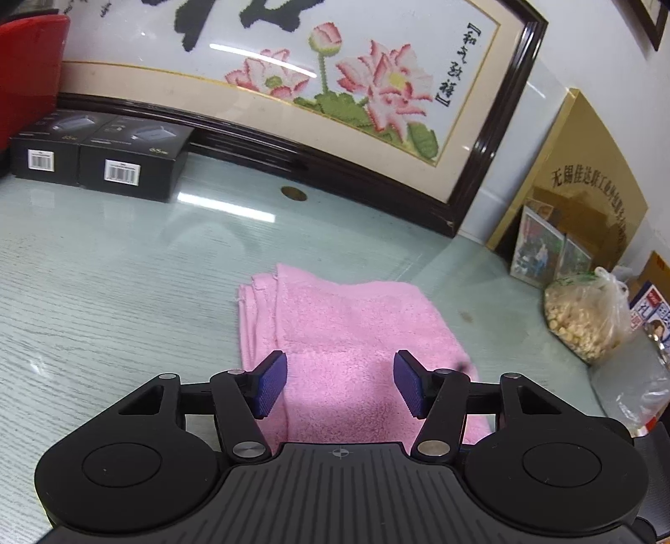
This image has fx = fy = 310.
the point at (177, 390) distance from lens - 3.3 inches
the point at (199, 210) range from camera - 10.6 inches
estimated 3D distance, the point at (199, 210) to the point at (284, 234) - 3.5 inches
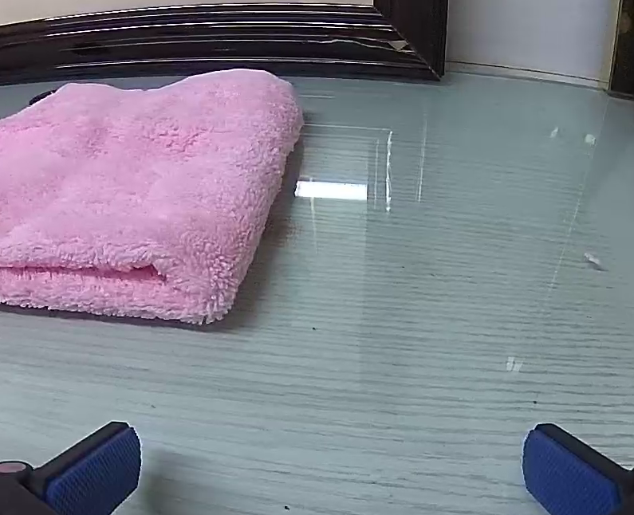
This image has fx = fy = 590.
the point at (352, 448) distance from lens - 6.3 inches
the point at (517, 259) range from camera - 9.0 inches
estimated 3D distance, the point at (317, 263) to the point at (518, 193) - 4.3 inches
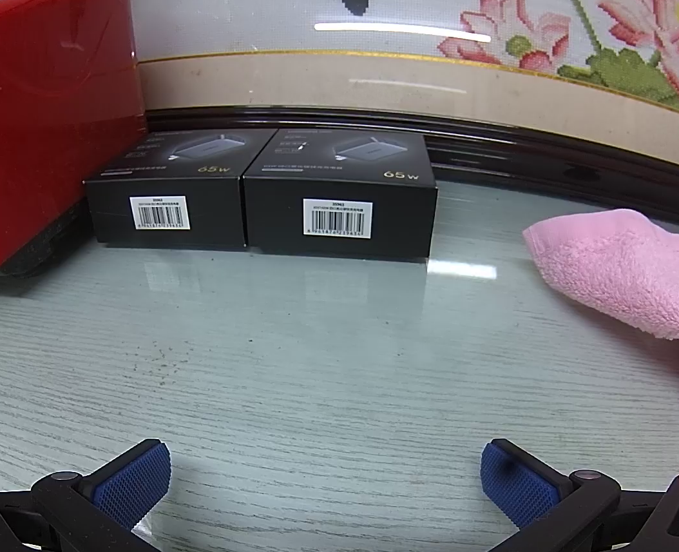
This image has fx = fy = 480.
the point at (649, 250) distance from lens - 7.7 inches
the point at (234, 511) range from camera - 5.4 inches
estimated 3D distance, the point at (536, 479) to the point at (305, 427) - 3.6 inches
